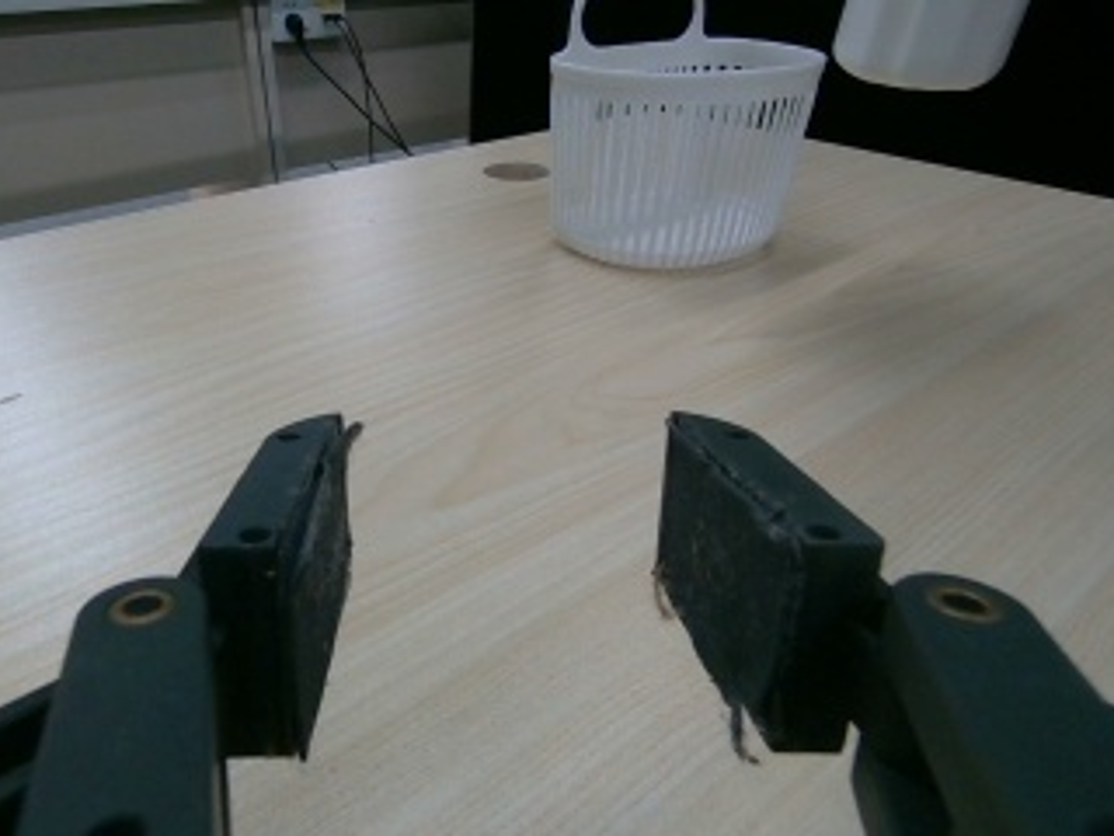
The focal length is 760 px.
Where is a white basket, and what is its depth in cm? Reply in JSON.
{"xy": [680, 113], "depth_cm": 33.6}
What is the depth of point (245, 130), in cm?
162.5
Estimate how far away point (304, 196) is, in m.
0.51
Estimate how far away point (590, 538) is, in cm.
22.1
